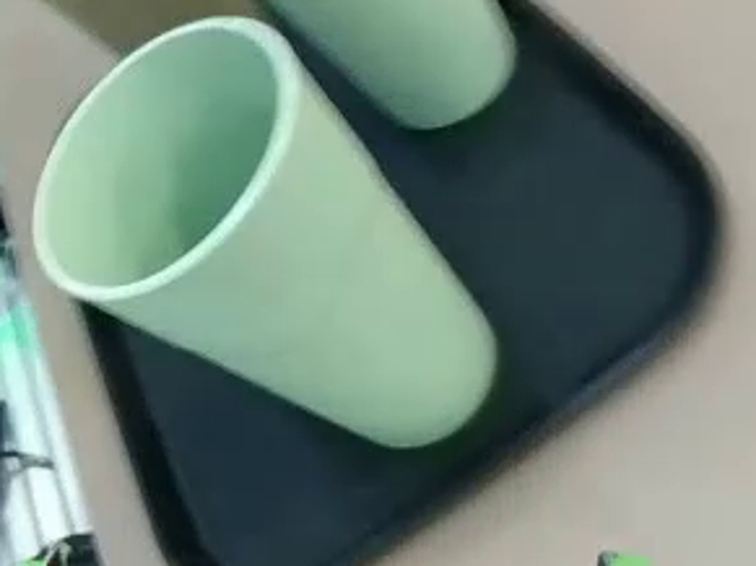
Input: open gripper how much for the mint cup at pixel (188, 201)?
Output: Looks like 75 mm.
